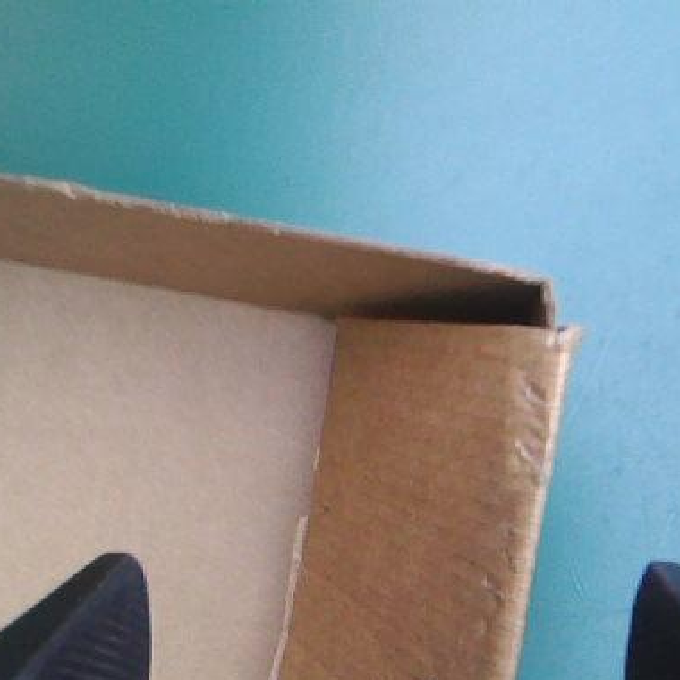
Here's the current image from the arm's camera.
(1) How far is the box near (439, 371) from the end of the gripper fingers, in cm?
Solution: 10.0
